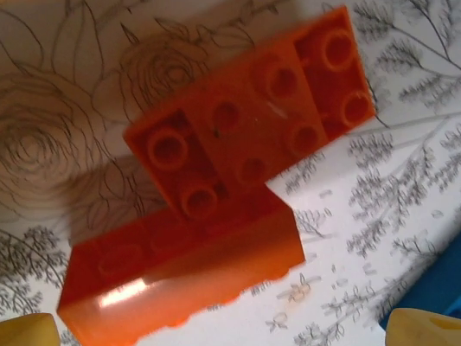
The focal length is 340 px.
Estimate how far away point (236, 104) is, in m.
0.082
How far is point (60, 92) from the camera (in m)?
0.090
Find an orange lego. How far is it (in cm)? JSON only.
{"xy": [138, 279], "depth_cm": 8.2}
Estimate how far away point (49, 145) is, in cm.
9.5
